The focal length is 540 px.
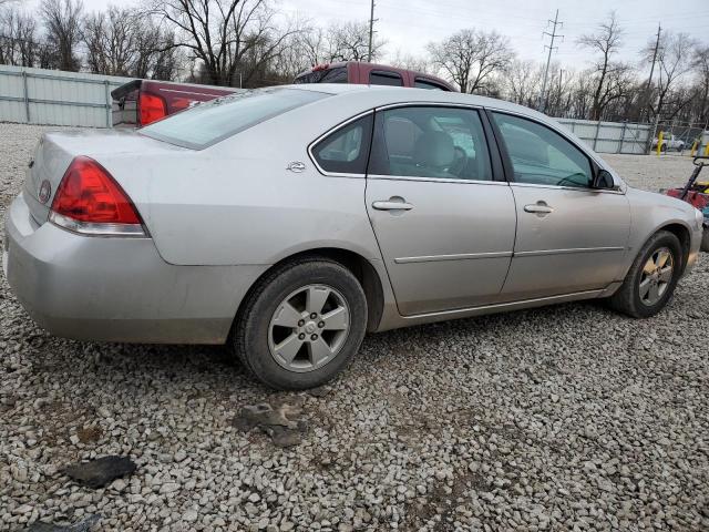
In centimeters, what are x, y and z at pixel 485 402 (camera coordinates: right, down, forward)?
(68, 71, 284)

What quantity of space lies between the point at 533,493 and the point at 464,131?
1994mm

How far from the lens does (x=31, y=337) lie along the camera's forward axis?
2982mm

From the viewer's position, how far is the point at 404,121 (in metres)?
2.94

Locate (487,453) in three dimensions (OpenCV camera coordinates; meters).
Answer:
(0.59, 0.83, 2.41)

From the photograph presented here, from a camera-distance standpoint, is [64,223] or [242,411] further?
[242,411]

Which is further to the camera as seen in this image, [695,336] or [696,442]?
[695,336]

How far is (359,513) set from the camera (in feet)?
6.55

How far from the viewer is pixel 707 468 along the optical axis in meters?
2.45

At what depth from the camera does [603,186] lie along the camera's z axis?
3.66 meters

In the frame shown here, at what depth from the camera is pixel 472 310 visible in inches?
130

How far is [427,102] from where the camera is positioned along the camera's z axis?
3.05m

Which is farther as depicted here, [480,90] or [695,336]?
[480,90]

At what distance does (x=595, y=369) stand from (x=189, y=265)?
250 cm

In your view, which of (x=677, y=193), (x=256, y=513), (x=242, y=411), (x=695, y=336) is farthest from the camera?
(x=677, y=193)

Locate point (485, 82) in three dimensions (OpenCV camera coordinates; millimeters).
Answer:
(15746, -21991, 65312)

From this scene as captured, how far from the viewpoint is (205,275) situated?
2291 mm

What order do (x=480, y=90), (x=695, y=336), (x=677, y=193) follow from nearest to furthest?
(x=695, y=336) < (x=677, y=193) < (x=480, y=90)

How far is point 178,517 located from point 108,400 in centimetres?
85

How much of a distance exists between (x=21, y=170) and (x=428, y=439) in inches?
340

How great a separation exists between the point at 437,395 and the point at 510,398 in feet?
1.30

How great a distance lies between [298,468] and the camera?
2.20 metres

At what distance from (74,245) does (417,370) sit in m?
1.88
